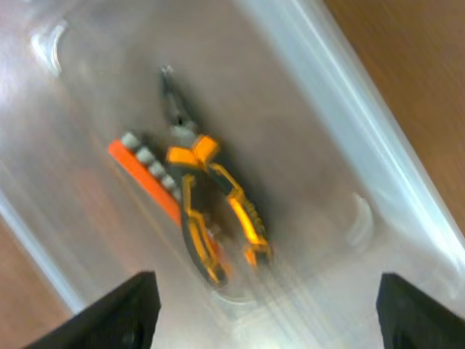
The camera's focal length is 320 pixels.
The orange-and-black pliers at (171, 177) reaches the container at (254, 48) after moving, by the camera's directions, 6.2 cm to the right, 10.0 cm up and 0.9 cm forward.
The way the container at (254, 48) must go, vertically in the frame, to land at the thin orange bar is down.
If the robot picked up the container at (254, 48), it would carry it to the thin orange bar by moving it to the left in the frame.
